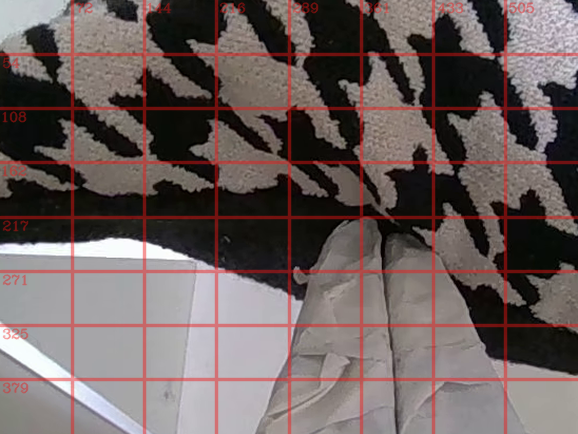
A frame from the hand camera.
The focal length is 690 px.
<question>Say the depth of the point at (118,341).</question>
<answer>Approximately 16.4in.</answer>
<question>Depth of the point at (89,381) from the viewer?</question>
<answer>Approximately 14.6in.</answer>
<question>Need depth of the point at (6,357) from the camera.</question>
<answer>Approximately 11.9in.</answer>
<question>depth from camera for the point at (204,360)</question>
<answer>Approximately 24.9in.</answer>
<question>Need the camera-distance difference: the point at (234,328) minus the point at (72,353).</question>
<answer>Approximately 11.9in.</answer>
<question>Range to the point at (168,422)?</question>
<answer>Approximately 22.4in.</answer>
